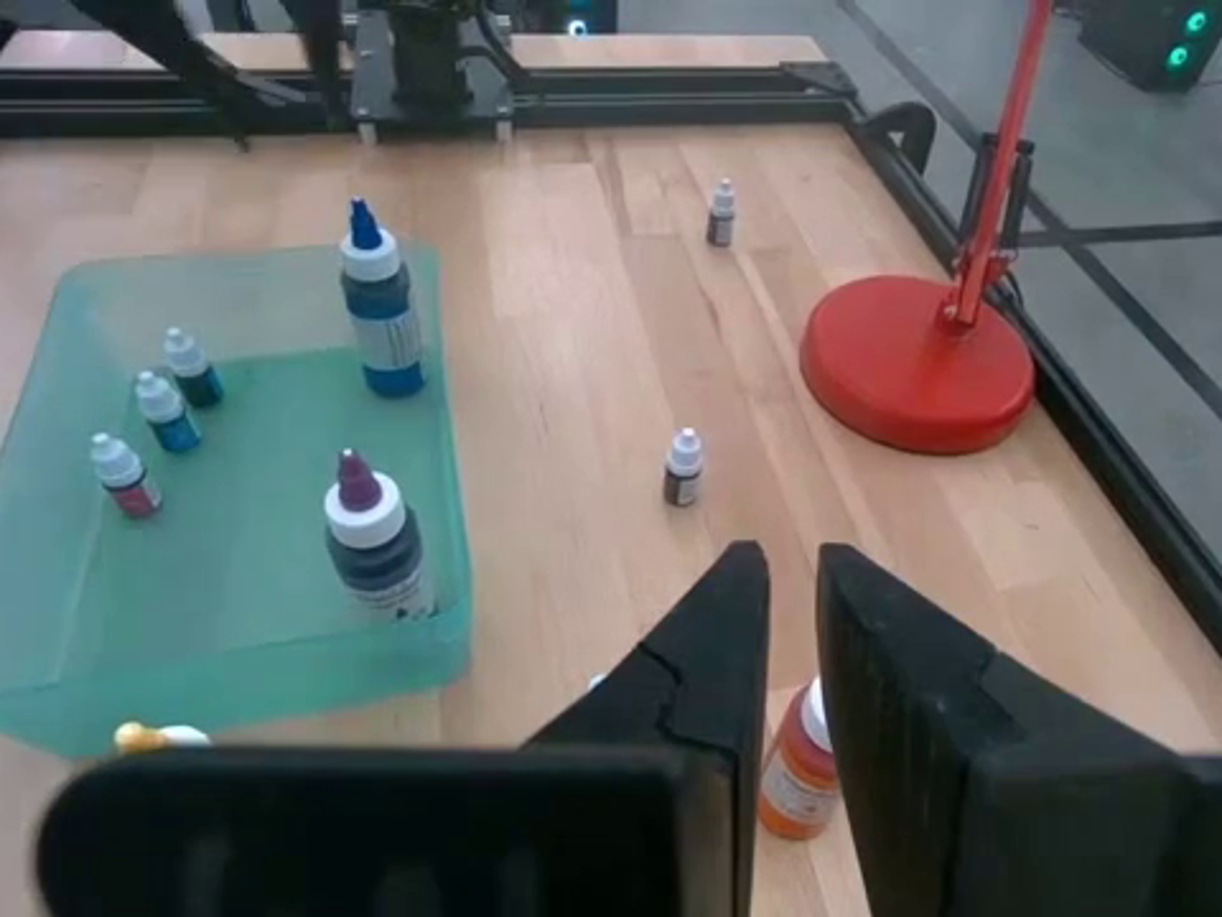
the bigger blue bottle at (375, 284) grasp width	0.03 meters.
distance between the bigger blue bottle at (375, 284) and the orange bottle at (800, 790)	0.31 meters.
